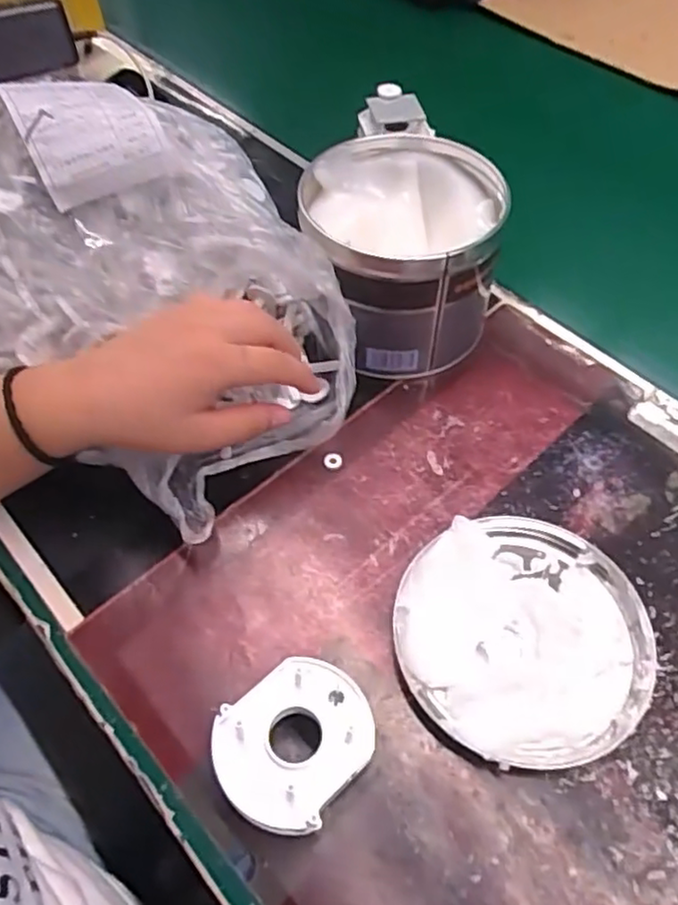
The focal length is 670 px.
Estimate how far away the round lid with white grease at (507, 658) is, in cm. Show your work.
Edges: (393, 643), (655, 643)
Real size ~ 13.6 cm
Size in pixels = 655 - 393 = 262 px
Distance from the camera = focal length * real size / size in pixels = 670 * 13.6 / 262 = 34.8 cm
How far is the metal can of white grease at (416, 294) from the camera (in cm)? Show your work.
Edges: (402, 132), (402, 379)
Real size ~ 16.6 cm
Size in pixels = 379 - 132 = 247 px
Distance from the camera = focal length * real size / size in pixels = 670 * 16.6 / 247 = 45.0 cm
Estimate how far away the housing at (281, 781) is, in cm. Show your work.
Edges: (293, 656), (293, 836)
Real size ~ 8.3 cm
Size in pixels = 836 - 656 = 180 px
Distance from the camera = focal length * real size / size in pixels = 670 * 8.3 / 180 = 30.9 cm
